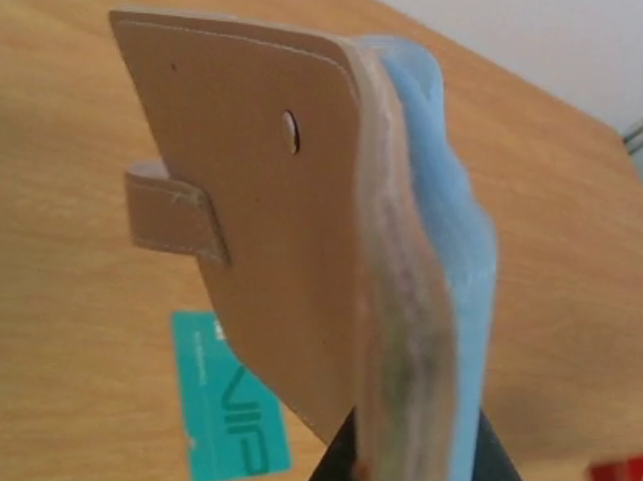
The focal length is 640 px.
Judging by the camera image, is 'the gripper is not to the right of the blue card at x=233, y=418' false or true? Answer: false
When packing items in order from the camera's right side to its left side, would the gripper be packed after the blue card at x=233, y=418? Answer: no
